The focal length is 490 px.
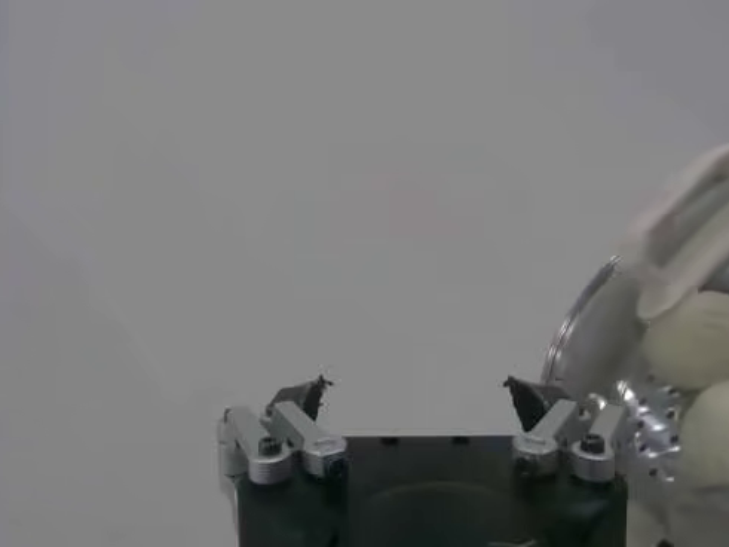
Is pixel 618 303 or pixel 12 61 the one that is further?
pixel 12 61

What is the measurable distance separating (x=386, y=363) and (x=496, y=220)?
21.4cm

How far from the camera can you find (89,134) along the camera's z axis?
558mm

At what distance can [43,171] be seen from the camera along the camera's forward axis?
55.9 centimetres

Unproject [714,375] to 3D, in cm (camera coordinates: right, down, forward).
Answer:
(23.6, 6.8, 31.3)

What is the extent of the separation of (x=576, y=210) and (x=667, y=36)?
0.756ft

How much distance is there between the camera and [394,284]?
57.8 cm

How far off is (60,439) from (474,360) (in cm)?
49.5

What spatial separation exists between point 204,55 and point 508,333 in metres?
0.48

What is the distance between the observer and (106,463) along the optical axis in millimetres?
586

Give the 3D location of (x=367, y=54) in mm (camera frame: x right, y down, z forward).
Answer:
(4, -249, 556)

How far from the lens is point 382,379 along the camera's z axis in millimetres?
587

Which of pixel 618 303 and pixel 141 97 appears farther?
pixel 141 97

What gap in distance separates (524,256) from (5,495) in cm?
66.9

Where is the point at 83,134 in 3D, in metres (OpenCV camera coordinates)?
(-0.312, -0.154, 0.558)

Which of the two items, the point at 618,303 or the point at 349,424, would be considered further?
the point at 349,424

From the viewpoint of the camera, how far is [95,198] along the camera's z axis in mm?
562

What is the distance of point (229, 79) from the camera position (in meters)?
0.56

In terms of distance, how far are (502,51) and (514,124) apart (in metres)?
0.08

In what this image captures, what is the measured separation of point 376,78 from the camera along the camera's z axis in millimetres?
558

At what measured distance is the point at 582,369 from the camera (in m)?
0.35
